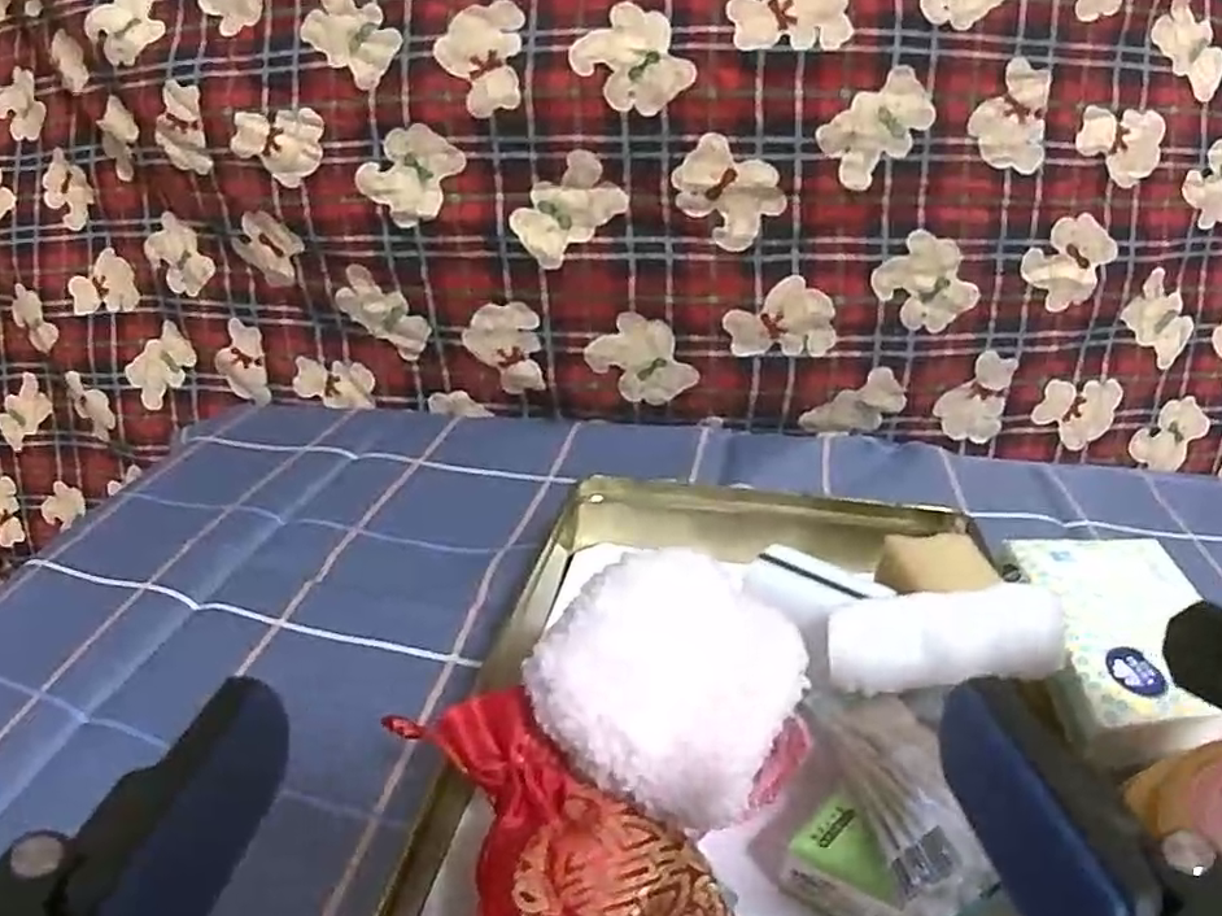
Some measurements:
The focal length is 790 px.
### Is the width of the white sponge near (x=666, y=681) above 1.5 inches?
Yep

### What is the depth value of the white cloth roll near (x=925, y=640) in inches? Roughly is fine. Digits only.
9

